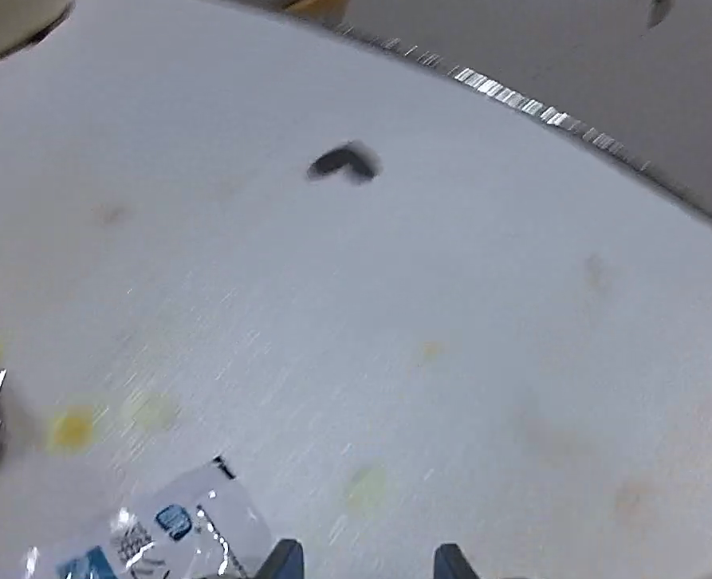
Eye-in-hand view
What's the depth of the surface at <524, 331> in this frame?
Around 9.0 inches.
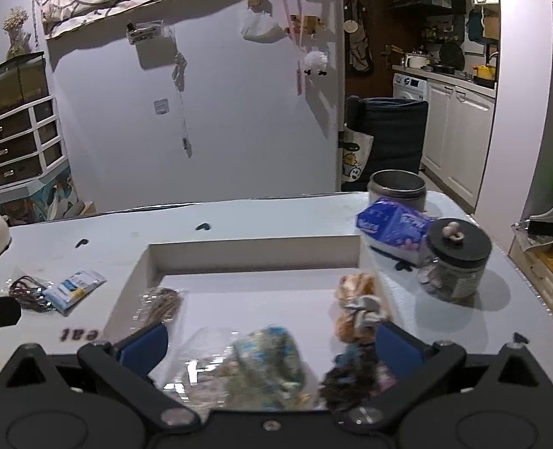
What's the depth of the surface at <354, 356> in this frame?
Around 10.7 inches.
